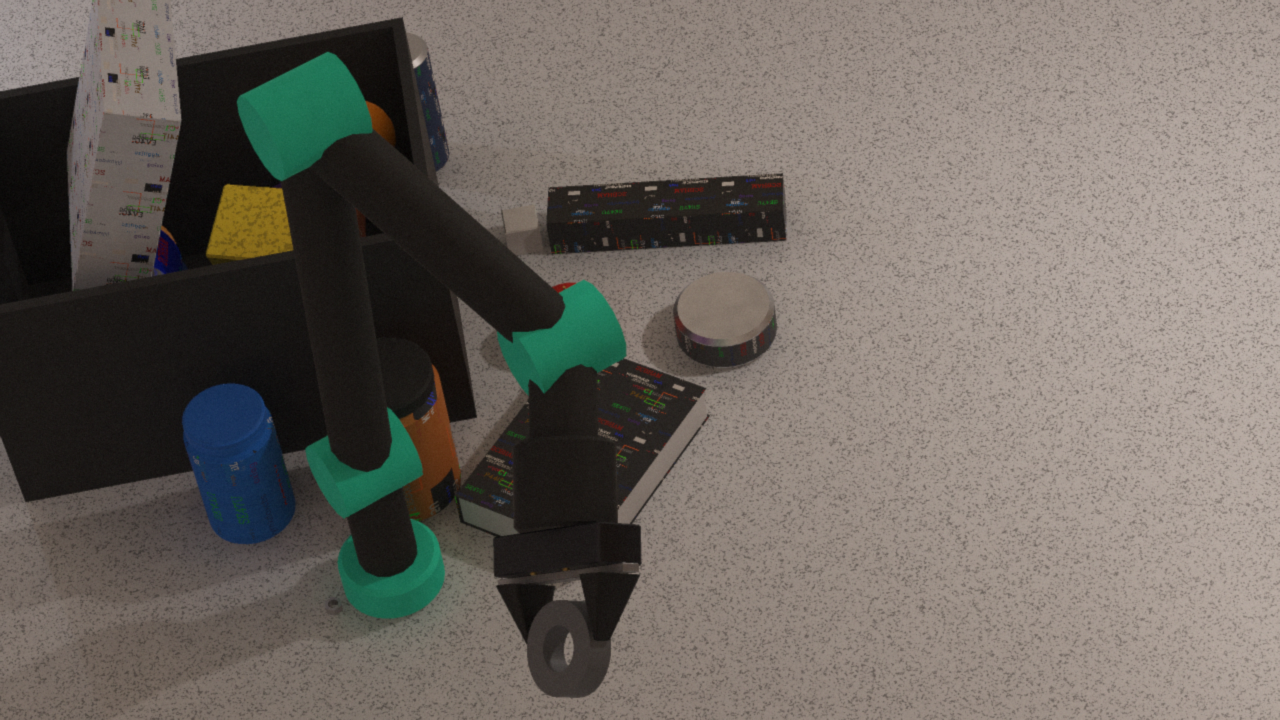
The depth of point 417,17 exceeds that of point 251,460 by 0.49 m.
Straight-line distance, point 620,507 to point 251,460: 0.29 m.
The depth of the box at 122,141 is 2.55 m.
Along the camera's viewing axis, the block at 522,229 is 2.86 m out.
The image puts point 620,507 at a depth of 2.63 m.
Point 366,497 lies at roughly 2.52 m from the camera.
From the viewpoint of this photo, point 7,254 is 2.83 m away.
